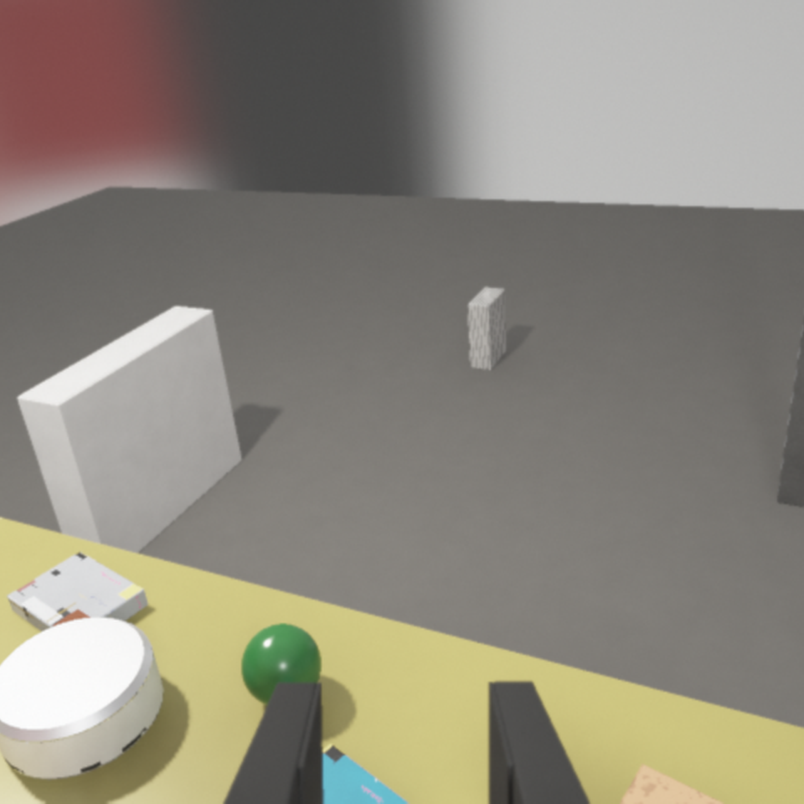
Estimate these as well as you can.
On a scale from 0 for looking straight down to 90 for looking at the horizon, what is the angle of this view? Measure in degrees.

62°.

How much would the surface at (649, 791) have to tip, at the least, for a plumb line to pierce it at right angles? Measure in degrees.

0°.

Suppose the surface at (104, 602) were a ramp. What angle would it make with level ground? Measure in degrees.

1°.

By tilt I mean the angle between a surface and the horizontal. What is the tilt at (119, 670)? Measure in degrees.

0°.

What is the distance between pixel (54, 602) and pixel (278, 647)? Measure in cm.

17.7 centimetres.

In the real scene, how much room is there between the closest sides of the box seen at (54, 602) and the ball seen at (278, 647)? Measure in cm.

10.6 centimetres.

